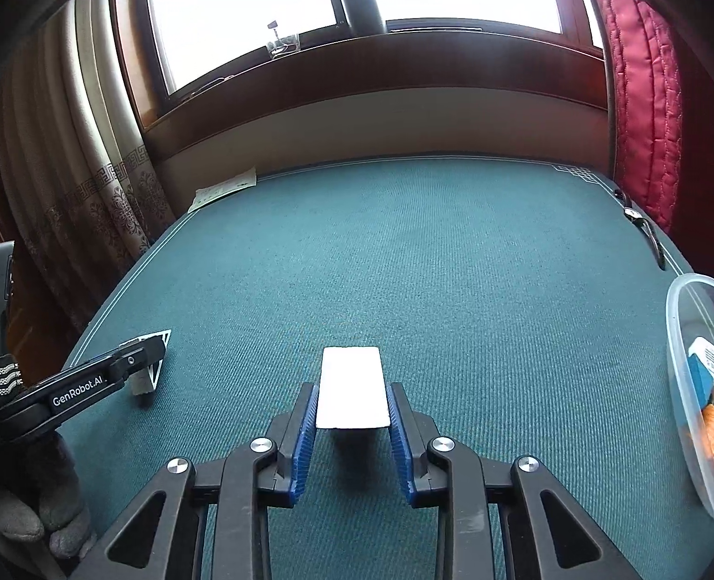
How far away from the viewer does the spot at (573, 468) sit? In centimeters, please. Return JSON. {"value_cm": 9.1}
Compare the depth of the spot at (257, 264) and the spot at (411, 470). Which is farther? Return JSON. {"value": "spot at (257, 264)"}
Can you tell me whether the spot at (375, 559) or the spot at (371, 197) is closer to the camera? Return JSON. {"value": "spot at (375, 559)"}
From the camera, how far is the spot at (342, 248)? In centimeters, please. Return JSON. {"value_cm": 26.4}
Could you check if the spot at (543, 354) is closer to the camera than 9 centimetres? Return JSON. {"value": false}
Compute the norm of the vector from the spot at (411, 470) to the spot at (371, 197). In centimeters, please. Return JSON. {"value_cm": 31.5}
